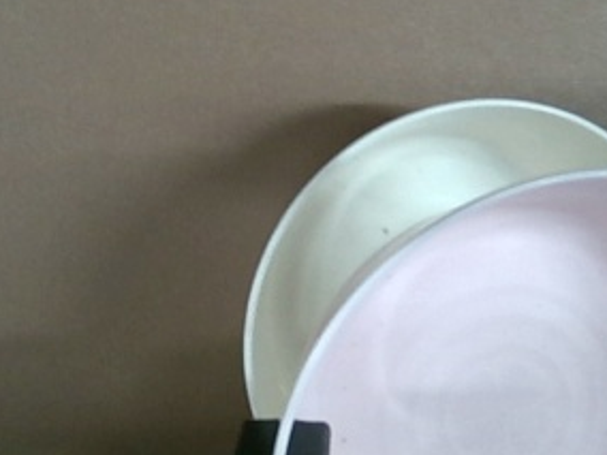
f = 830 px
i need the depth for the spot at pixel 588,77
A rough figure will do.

24 cm, roughly.

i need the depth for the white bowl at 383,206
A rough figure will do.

It's roughly 22 cm from the lens.

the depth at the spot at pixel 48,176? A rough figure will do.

Around 22 cm.

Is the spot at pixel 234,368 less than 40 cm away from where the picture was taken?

Yes.

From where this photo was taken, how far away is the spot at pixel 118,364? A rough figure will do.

It's roughly 23 cm from the lens.

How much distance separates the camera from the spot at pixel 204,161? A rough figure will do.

About 23 cm.

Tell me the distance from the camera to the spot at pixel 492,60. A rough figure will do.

Depth: 24 cm.

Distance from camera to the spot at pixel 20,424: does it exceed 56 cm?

No.

